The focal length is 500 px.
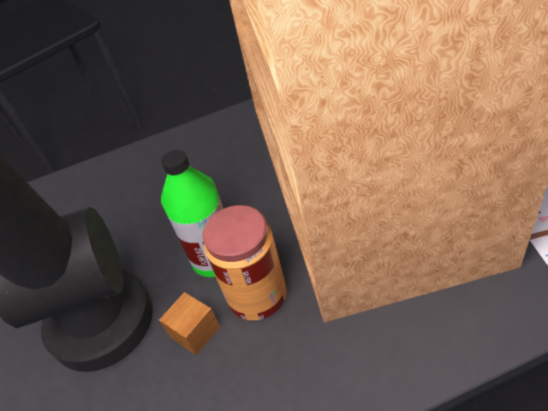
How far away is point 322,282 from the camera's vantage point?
1.841 feet

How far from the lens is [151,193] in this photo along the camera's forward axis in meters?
0.833

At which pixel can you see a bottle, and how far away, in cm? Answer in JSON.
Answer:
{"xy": [189, 206], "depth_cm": 60.0}

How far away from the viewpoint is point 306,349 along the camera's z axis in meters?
0.603

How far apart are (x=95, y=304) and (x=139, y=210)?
0.242 m

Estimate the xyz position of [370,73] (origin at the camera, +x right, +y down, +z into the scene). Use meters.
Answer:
(0.072, -0.100, 0.380)

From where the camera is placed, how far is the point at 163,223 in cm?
78.4

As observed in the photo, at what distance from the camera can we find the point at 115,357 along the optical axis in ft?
2.037

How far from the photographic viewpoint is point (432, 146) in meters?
0.448

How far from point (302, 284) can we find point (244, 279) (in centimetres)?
12.2

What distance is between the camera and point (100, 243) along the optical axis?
1.888 ft

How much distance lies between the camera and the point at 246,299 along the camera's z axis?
1.964ft

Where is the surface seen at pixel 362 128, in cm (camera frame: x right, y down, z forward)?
(7.3, -6.4, 41.6)

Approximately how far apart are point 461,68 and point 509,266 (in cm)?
32.6

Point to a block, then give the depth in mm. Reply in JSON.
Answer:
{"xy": [190, 323], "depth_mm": 600}

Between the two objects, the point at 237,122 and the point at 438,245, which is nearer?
the point at 438,245

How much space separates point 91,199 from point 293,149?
0.541m

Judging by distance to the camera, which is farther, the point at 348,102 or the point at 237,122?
the point at 237,122

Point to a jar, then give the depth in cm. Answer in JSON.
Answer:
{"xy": [245, 261], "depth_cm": 55.2}

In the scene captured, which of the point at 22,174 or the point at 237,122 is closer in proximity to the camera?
the point at 237,122
